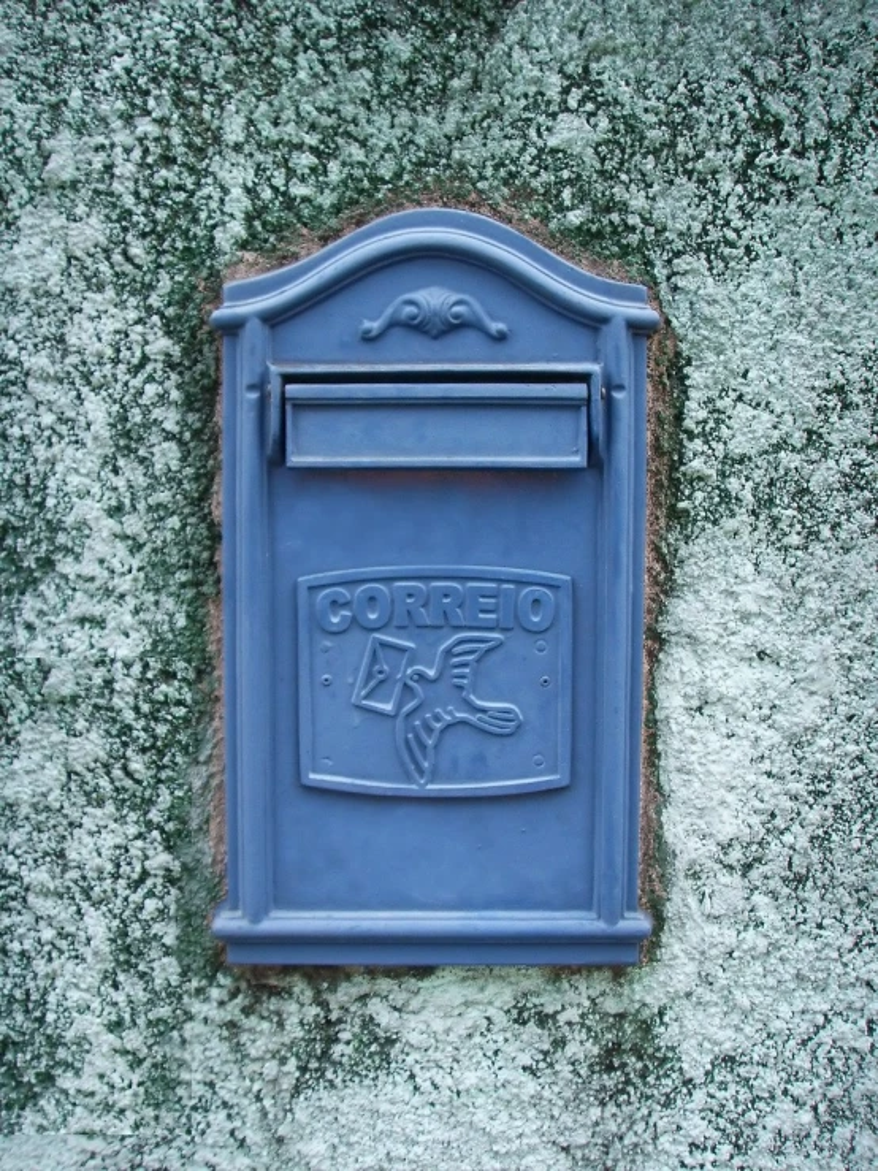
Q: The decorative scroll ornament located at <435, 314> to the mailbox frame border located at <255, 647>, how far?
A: 19.2 cm
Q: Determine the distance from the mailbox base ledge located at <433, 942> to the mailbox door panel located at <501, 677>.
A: 14.4 cm
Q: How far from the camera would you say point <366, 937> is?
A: 65.7 cm
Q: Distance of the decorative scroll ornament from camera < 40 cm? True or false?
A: false
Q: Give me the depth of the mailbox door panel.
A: 65.4 cm
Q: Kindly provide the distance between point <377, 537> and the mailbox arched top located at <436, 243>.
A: 15.2 cm
